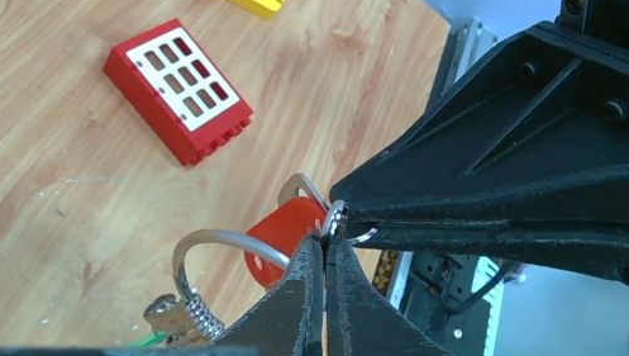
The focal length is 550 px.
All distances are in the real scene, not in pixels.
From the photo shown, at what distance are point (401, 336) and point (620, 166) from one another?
0.076 metres

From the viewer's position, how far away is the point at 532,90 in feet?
0.539

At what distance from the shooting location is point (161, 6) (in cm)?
47.0

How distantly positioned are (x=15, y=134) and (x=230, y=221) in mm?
159

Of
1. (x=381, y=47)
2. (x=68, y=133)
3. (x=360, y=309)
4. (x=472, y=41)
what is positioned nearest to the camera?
(x=360, y=309)

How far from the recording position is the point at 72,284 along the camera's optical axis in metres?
0.351

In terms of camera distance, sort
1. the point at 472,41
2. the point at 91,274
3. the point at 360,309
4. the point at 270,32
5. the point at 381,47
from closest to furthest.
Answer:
the point at 360,309, the point at 91,274, the point at 270,32, the point at 381,47, the point at 472,41

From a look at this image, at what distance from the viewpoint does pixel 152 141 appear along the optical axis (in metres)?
0.419

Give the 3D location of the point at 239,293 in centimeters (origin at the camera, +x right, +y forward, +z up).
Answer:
(-5.5, 41.0, -8.6)

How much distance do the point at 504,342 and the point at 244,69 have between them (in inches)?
14.47

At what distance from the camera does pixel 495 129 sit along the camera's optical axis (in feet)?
0.516

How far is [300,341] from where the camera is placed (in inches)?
3.24

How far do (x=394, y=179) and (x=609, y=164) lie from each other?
56 mm

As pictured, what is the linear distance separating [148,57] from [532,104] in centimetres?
32.1

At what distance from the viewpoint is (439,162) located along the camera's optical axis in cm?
15.4

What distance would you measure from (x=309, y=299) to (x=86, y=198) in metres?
0.315

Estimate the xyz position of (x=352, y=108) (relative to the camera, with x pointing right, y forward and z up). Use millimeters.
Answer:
(38, 551, 70)

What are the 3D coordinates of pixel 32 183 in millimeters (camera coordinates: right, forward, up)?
(-184, 361, -3)

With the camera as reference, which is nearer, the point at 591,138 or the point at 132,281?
the point at 591,138

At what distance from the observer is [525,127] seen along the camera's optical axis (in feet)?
0.492

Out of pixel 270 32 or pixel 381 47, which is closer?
pixel 270 32

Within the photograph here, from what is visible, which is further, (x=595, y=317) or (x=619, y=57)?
(x=595, y=317)

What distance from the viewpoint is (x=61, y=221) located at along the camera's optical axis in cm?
36.1
